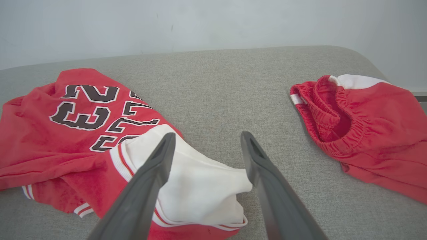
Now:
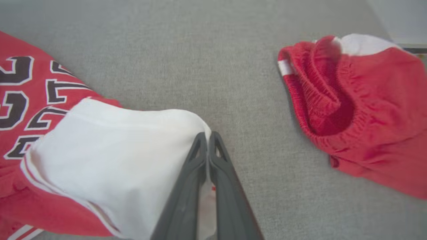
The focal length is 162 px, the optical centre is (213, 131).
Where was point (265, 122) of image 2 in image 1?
[283, 137]
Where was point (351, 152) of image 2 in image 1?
[358, 158]
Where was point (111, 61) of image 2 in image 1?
[169, 94]
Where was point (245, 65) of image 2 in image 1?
[265, 98]
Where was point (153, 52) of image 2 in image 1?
[199, 89]
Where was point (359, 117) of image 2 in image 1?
[355, 125]
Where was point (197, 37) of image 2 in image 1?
[229, 81]
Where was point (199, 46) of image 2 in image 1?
[231, 86]
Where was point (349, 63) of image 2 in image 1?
[346, 93]
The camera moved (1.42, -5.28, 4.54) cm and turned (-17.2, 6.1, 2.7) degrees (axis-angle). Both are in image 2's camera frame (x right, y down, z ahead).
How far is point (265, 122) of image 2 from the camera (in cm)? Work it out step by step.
Same point in image 1: (283, 137)
Lens distortion: small
With the camera's turn undone = (283, 137) rotated by (17.2, -6.1, -2.7) degrees = (264, 85)
Shift in y = 85 - 122 = -37 px
Pixels from centre = 85 - 131 = -46 px
Depth = (focal length * move down - pixels from centre * move ahead) / shift = (162 * (-5.28) - (-46) * 4.54) / (-37) = (-855.36 - (-208.84)) / (-37) = -646.52 / (-37) = 17.5 cm
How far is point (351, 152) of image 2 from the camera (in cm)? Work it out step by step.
Same point in image 1: (358, 158)
Lens distortion: small
With the camera's turn undone = (358, 158) rotated by (17.2, -6.1, -2.7) degrees = (330, 103)
Shift in y = 103 - 152 = -49 px
Pixels from centre = 103 - 131 = -28 px
Depth = (focal length * move down - pixels from centre * move ahead) / shift = (162 * (-5.28) - (-28) * 4.54) / (-49) = (-855.36 - (-127.12)) / (-49) = -728.24 / (-49) = 14.9 cm
